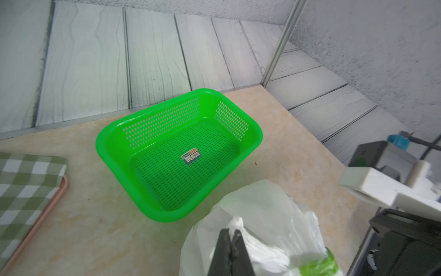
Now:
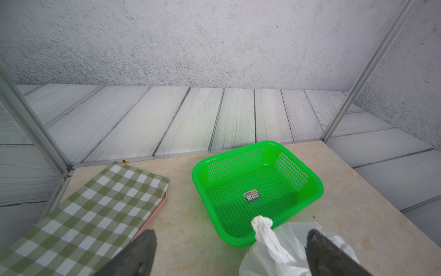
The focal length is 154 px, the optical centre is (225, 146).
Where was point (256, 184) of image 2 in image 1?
[196, 141]
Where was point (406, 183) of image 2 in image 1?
[326, 117]
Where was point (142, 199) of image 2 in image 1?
[20, 195]
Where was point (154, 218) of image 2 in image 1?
[51, 215]
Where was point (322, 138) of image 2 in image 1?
[261, 82]
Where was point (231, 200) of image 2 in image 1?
[167, 166]
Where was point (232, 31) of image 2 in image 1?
out of view
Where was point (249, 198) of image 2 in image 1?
[188, 159]
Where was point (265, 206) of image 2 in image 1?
[207, 164]
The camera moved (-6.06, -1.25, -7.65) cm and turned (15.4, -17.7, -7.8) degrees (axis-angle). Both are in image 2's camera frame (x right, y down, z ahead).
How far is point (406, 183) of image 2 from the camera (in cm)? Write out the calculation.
Same point in image 1: (326, 117)
Lens distortion: small
Without the rotation = (326, 117) rotated by (-15.4, 17.7, 7.8) degrees = (415, 179)
Parallax in x = 415 - 406 = 9 px, too small to triangulate
Depth by eye: about 59.2 cm
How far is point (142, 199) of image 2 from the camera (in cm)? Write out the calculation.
Same point in image 1: (20, 195)
Lens distortion: small
Without the rotation = (20, 195) rotated by (-15.4, 17.7, 7.8) degrees = (99, 203)
Parallax in x = 99 - 142 = -43 px
Pixels from centre = 99 - 225 = -126 px
Depth = (focal length * move right - pixels from centre * move ahead) / parallax = (154 * (-6.06) - (-126) * (-7.65)) / (-43) = (-933.24 - 963.9) / (-43) = -1897.14 / (-43) = 44.1 cm
